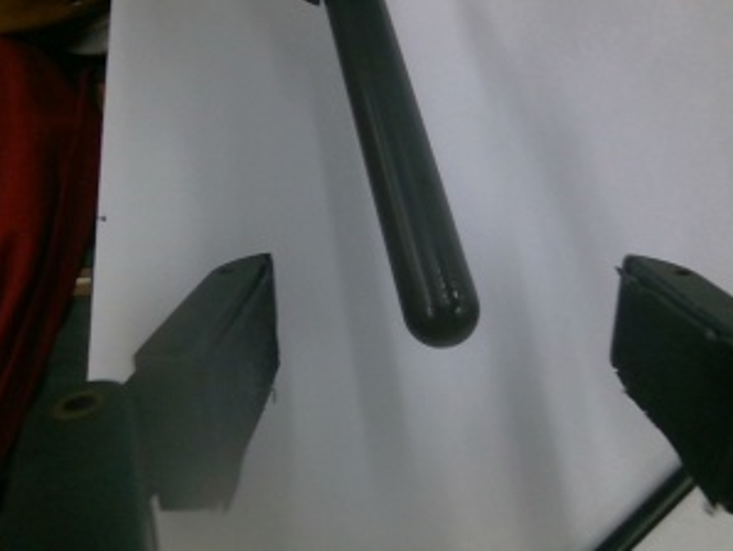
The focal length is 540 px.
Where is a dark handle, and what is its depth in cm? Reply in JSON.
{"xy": [426, 252], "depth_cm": 8.4}
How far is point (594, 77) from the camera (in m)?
0.172
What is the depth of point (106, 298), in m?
0.172
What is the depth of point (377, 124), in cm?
9.4
